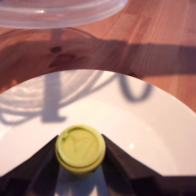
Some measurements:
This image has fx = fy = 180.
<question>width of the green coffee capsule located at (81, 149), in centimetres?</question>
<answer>3.0cm</answer>
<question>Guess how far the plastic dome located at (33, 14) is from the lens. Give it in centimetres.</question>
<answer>12.0cm</answer>
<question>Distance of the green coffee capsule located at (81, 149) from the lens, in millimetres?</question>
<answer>108mm</answer>
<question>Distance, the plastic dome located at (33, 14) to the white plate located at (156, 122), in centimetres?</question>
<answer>12.5cm</answer>
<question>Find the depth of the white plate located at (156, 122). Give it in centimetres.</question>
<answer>15.4cm</answer>
